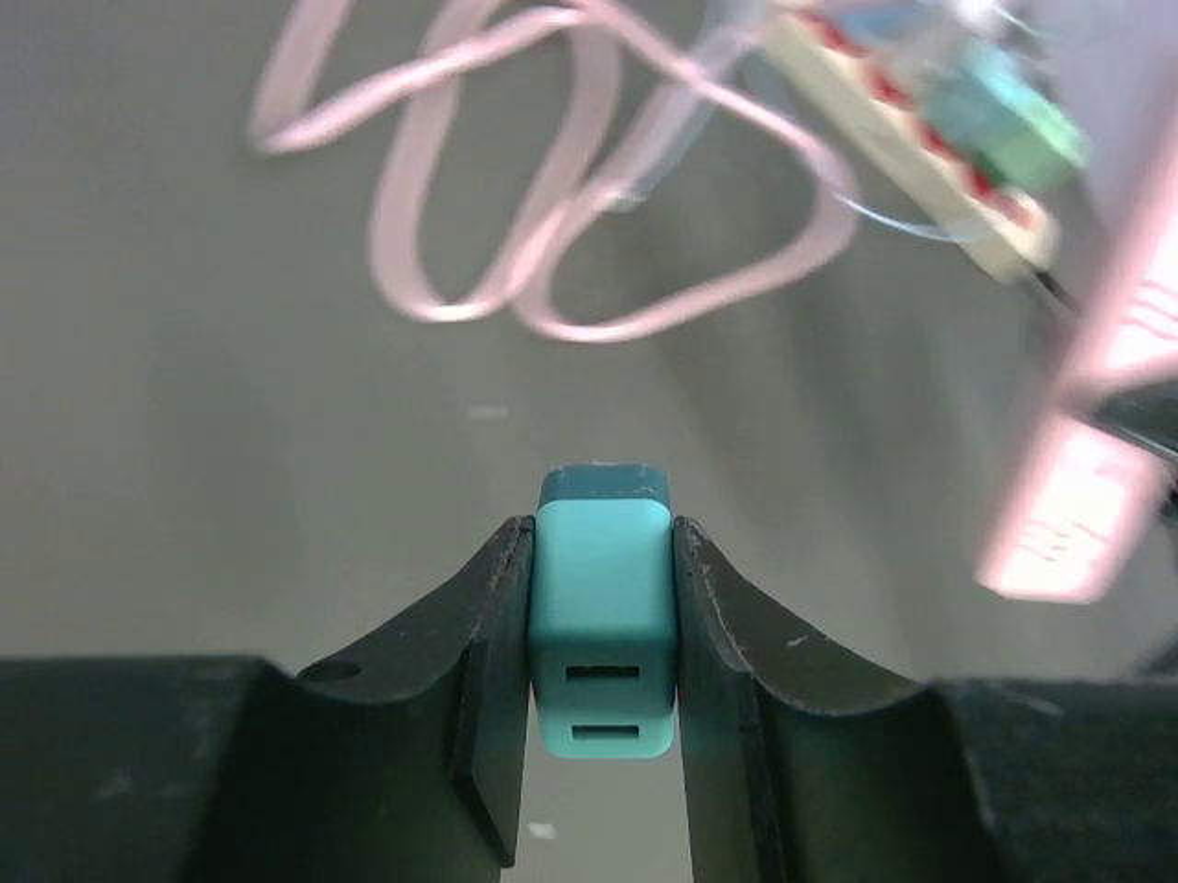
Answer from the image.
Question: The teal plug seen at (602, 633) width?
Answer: 24 millimeters.

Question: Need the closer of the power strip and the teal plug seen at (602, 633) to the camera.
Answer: The teal plug.

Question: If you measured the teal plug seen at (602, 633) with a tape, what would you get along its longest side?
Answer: 55 millimeters.

